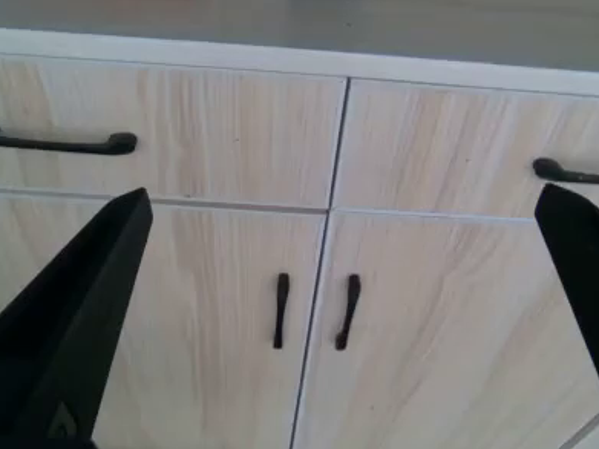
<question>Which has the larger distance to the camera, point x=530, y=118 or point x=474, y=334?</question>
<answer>point x=474, y=334</answer>
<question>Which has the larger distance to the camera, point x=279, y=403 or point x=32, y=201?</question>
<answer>point x=279, y=403</answer>
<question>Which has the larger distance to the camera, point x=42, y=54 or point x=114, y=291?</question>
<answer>point x=42, y=54</answer>
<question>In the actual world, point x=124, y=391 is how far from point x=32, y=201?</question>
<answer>42.4 cm</answer>
